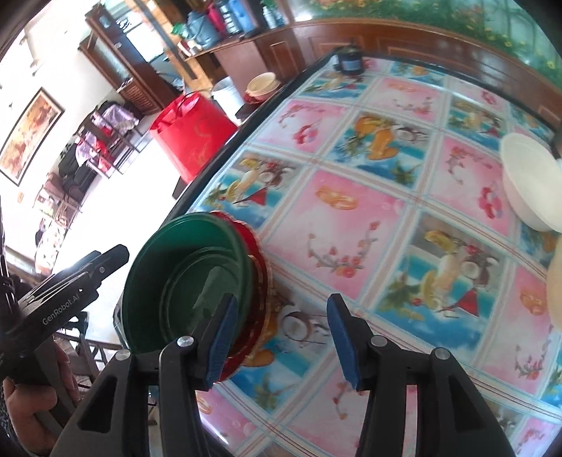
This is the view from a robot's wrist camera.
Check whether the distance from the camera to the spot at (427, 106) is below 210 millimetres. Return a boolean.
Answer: False
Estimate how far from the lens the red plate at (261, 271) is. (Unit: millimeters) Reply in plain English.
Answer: In camera coordinates, the red plate at (261, 271) has a depth of 199 millimetres.
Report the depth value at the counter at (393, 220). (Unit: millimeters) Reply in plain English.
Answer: The camera sees the counter at (393, 220) at a depth of 224 millimetres.
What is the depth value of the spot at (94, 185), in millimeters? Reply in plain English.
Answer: From the lens, the spot at (94, 185) is about 2821 millimetres away.
